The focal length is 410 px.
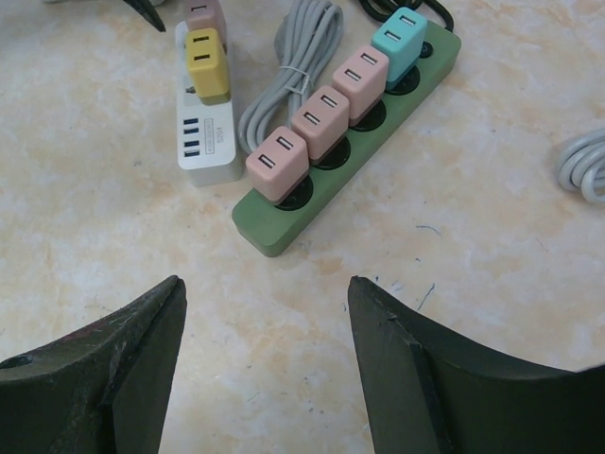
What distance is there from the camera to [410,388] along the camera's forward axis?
85 millimetres

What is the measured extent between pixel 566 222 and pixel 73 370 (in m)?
0.362

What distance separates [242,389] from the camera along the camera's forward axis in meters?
0.300

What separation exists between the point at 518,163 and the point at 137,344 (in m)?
0.345

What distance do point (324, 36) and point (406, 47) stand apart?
9.2cm

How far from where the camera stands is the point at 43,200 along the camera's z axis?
0.358 meters

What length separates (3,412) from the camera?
0.156 feet

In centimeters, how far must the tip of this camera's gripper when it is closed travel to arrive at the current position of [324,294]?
17.7

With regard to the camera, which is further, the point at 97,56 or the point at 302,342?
the point at 97,56

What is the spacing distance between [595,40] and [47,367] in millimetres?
485

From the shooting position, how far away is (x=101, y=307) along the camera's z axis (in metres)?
0.323

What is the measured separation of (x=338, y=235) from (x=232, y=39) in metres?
0.231

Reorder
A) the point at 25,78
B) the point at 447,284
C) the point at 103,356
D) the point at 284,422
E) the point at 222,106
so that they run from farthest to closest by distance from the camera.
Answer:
the point at 25,78 → the point at 222,106 → the point at 447,284 → the point at 284,422 → the point at 103,356

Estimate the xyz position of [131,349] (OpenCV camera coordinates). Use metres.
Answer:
(-0.040, 0.028, 0.092)

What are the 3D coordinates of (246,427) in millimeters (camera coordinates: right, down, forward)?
(-41, 145, 291)

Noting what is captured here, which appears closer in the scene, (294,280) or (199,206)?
(294,280)

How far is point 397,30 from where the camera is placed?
0.303 m

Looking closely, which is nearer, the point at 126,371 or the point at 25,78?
the point at 126,371

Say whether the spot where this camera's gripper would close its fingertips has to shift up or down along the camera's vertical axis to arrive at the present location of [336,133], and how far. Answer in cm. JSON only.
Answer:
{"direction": "up", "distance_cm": 9.0}

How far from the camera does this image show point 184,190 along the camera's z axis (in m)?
0.355

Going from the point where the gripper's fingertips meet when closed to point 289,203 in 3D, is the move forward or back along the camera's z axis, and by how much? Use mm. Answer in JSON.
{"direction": "forward", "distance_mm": 162}

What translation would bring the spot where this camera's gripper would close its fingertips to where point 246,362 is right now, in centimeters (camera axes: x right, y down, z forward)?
(-3.1, 8.1, 15.7)

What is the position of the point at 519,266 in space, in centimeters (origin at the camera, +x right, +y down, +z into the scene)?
(16.6, 3.0, 32.1)

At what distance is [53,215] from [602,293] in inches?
17.77

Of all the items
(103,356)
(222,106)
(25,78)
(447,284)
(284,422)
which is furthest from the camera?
(25,78)

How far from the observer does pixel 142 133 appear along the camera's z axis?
1.231ft

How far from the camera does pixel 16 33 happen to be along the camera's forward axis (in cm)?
42.5
